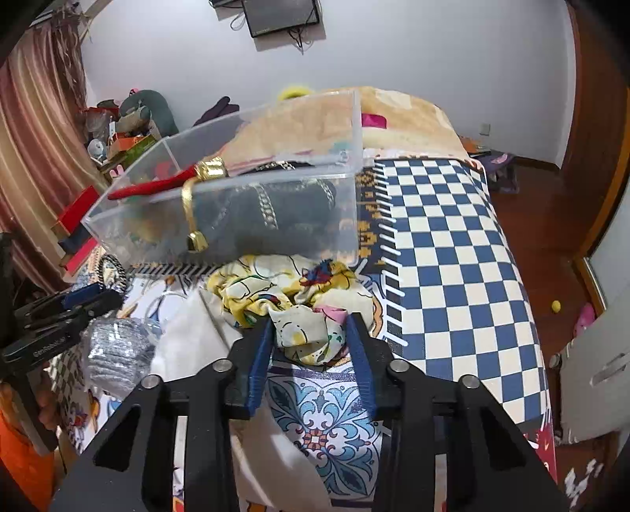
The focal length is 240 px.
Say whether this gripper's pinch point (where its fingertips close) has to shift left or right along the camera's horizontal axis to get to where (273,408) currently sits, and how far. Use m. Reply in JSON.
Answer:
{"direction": "left", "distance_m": 0.019}

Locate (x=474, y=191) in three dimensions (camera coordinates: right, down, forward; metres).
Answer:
(0.148, -0.062, 0.173)

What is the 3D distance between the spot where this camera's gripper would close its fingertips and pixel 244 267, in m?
0.051

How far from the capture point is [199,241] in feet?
0.395

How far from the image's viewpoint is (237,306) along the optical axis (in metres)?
0.120

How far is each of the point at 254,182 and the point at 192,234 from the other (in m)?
0.044

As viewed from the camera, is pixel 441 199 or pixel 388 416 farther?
pixel 441 199

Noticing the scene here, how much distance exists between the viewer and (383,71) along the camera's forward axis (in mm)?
1059

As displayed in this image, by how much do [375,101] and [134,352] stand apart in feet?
2.598

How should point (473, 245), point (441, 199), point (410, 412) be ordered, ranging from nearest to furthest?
point (410, 412), point (473, 245), point (441, 199)

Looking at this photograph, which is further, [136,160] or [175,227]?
[136,160]

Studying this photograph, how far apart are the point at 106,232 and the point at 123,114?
1911 millimetres

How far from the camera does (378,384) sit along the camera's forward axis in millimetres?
69

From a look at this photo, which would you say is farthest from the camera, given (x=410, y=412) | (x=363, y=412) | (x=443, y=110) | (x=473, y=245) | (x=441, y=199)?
(x=443, y=110)

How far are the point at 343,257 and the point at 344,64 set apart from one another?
58.11 inches

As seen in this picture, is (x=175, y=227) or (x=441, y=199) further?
(x=441, y=199)

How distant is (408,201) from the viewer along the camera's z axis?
18.4 cm

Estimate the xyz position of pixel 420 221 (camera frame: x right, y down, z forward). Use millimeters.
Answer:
(85, -30, 167)

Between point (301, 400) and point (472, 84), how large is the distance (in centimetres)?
178.4

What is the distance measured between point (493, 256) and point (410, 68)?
1.506 meters

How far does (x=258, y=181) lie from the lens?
0.108 metres

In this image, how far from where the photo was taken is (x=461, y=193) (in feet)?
0.571

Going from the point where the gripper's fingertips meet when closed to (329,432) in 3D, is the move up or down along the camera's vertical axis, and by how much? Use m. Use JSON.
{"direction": "down", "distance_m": 0.047}

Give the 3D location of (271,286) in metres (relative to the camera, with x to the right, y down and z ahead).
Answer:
(-0.019, 0.013, 0.130)

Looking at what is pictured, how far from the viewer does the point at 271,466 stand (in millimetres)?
74

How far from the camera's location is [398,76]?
1.059m

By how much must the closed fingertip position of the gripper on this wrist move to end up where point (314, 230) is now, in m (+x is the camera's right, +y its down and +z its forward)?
(0.003, -0.053, 0.003)
